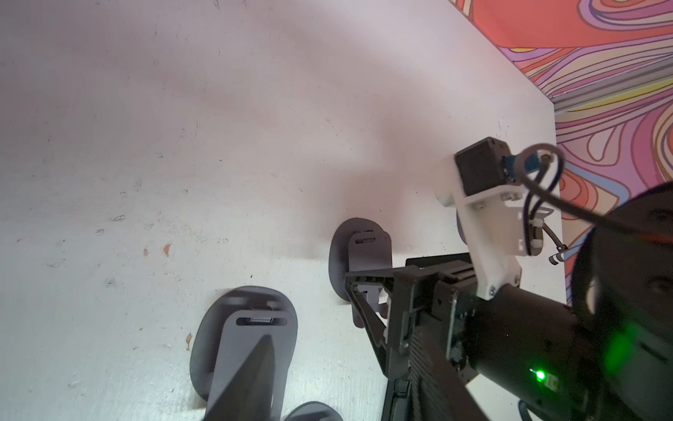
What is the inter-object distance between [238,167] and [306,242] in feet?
0.289

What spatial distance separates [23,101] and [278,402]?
0.251m

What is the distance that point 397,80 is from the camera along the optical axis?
0.344 m

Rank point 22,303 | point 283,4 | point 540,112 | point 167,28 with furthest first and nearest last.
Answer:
point 540,112 → point 283,4 → point 167,28 → point 22,303

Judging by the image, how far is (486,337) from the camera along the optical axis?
16.4 cm

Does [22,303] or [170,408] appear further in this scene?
[170,408]

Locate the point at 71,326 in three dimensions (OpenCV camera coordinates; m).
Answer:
(-0.159, 0.065, 0.159)

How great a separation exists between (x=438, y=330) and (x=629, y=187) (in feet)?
2.480

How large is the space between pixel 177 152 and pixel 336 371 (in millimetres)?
231

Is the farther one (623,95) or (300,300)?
(623,95)

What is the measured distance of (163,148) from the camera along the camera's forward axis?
7.50 inches

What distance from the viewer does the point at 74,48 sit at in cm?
16.6

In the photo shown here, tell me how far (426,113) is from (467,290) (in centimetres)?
27.8

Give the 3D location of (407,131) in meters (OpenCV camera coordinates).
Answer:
(0.094, -0.098, 0.348)

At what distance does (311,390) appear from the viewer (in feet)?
0.802

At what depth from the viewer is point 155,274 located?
7.23 inches

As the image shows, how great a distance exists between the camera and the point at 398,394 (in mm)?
290

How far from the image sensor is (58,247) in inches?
6.21

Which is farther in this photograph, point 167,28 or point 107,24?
point 167,28

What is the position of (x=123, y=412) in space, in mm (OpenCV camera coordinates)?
(-135, 119, 170)

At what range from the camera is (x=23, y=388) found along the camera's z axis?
14.7 centimetres

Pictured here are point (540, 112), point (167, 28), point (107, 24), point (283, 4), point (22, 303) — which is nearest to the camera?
point (22, 303)

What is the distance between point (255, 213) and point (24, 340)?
0.479 ft
